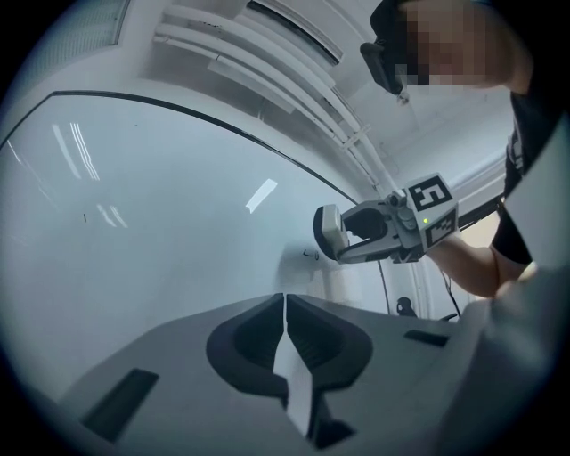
Input: How much distance separates the camera from the eraser near (327, 234)?
a. 182 mm b. 83 mm c. 38 mm d. 17 mm
Output: a.
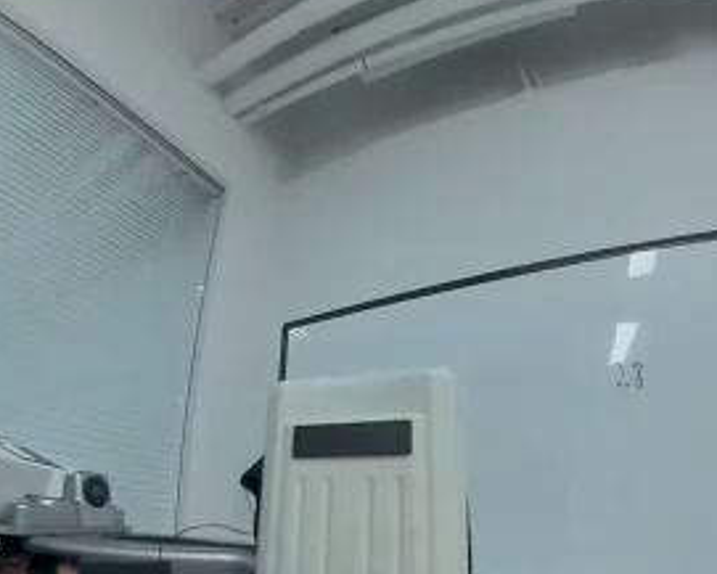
Input: How much distance separates the camera from the white ribbed plastic eraser near (355, 554)?
a. 133 mm b. 79 mm
Output: b.
